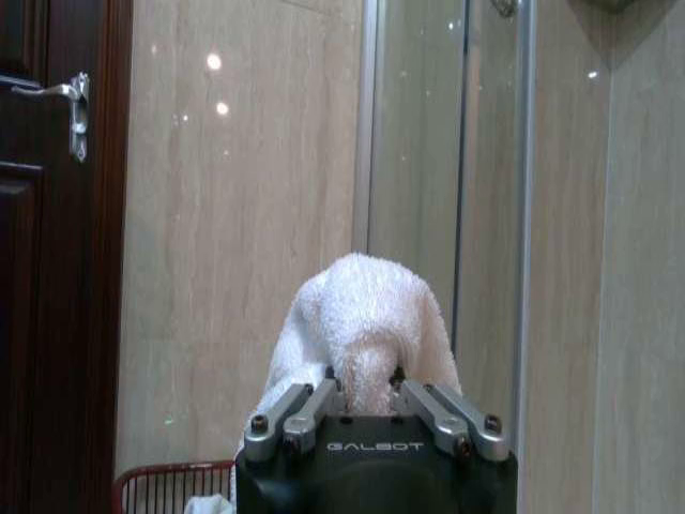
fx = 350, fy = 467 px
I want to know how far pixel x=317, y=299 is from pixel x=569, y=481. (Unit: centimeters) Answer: 121.5 cm.
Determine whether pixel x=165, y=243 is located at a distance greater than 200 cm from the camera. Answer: No.
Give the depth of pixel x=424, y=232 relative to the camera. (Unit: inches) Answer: 34.8 in.
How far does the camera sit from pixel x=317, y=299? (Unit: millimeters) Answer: 210 mm.
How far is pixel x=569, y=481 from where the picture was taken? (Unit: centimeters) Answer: 106.3 cm.
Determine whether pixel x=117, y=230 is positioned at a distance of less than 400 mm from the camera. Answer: No.
